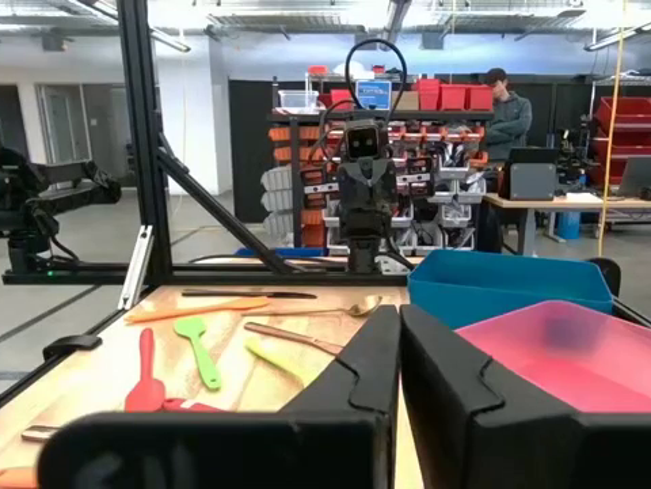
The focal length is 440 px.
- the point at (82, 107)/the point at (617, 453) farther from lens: point at (82, 107)
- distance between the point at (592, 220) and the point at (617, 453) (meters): 5.04
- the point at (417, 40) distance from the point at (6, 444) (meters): 5.27
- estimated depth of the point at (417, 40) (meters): 4.86
